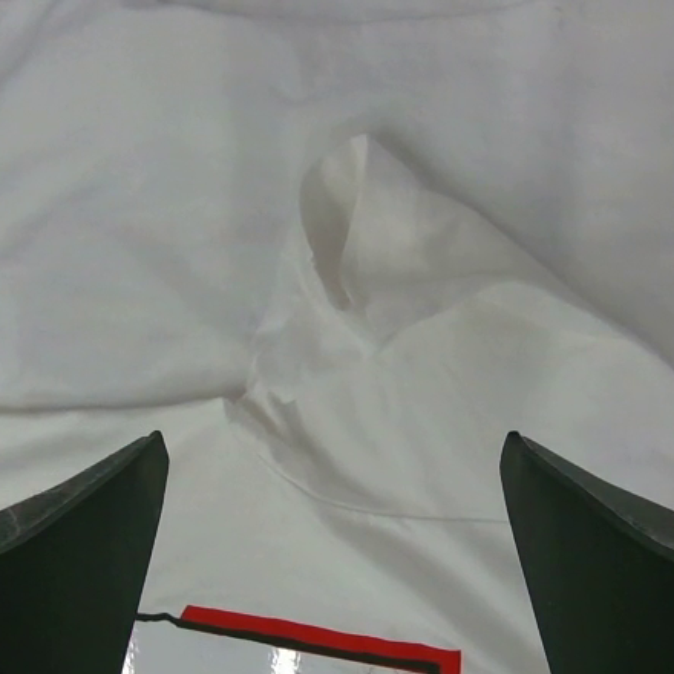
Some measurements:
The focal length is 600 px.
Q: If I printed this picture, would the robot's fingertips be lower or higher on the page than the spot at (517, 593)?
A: higher
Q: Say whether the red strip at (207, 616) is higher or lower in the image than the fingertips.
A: lower
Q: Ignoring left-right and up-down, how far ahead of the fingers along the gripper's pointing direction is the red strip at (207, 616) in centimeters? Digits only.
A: 3.6
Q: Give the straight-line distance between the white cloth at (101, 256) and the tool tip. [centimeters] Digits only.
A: 22.3
